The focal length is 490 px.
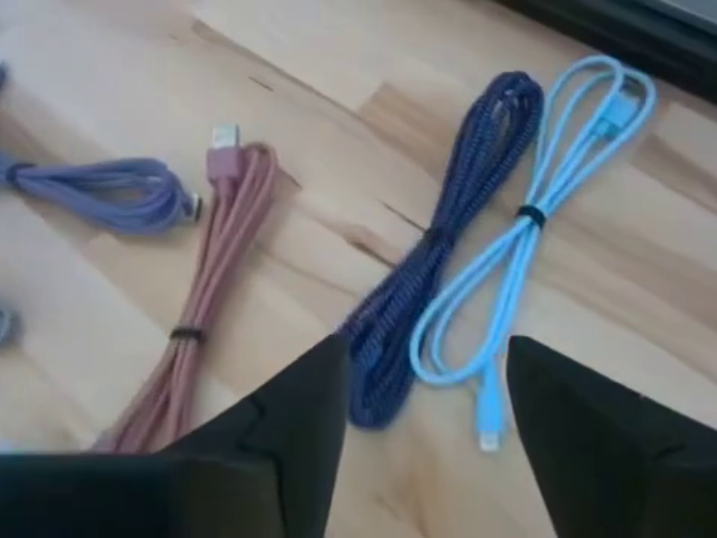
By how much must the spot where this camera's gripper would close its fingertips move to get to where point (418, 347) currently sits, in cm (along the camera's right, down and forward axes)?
(0.7, 1.1, 8.0)

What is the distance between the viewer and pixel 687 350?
0.582ft

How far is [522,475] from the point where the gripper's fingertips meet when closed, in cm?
9.3

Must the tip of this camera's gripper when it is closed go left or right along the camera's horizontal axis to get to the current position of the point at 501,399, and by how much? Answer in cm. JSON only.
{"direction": "right", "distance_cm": 3.7}

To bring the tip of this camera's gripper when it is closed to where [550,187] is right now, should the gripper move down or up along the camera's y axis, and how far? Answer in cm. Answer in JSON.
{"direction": "up", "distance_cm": 5.4}

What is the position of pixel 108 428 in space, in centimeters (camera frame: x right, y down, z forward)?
(-9.9, 6.3, 19.9)

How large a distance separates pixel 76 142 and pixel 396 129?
0.533ft

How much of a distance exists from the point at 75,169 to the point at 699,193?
0.27 m

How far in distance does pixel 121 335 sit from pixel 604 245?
0.21 m

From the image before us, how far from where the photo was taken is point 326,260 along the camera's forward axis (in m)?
0.21

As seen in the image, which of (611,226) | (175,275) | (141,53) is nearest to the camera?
(611,226)

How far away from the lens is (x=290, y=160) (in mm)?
233

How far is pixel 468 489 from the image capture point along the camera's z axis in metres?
0.17

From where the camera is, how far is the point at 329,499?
89 millimetres

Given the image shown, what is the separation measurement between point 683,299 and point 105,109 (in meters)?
0.28

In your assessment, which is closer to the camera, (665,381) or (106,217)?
(665,381)

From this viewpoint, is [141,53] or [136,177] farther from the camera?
[141,53]

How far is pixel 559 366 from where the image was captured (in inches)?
3.41

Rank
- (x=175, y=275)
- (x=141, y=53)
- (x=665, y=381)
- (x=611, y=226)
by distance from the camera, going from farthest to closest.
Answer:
(x=141, y=53), (x=175, y=275), (x=611, y=226), (x=665, y=381)

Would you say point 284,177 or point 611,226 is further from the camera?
point 284,177

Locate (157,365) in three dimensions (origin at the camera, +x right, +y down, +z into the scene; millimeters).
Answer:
(-79, 38, 197)

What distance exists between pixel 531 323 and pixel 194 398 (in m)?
0.14

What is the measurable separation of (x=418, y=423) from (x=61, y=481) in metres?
0.16

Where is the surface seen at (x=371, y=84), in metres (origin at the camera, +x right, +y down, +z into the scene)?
(0.007, -0.091, 0.242)

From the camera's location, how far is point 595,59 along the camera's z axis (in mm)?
225

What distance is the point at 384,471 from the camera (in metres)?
0.18

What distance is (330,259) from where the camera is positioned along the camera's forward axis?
21.3 cm
